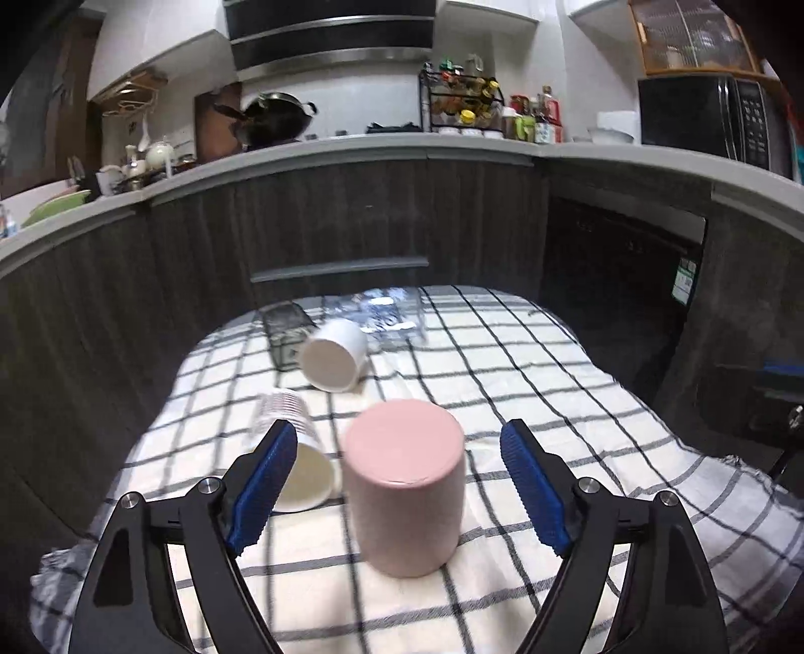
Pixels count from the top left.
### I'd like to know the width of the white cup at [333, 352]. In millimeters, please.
approx. 65 mm

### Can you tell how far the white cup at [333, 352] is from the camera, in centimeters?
approx. 31.2 cm

